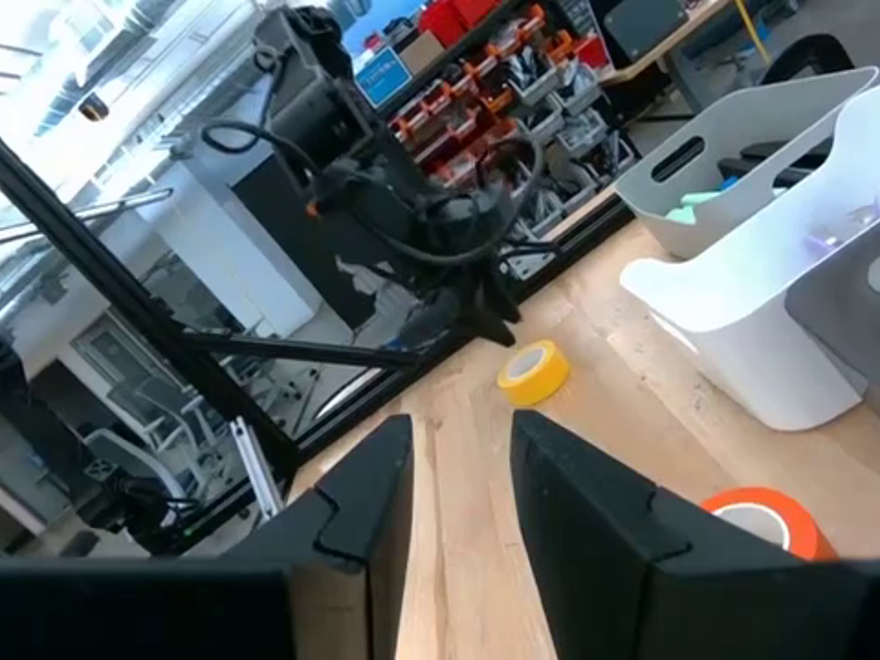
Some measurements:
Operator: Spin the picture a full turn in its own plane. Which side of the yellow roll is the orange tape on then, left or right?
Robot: Right
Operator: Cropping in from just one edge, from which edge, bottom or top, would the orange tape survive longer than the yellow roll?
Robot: Top
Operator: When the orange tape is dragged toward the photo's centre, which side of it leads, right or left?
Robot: Left
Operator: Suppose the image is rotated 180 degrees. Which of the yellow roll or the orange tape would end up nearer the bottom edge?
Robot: The yellow roll
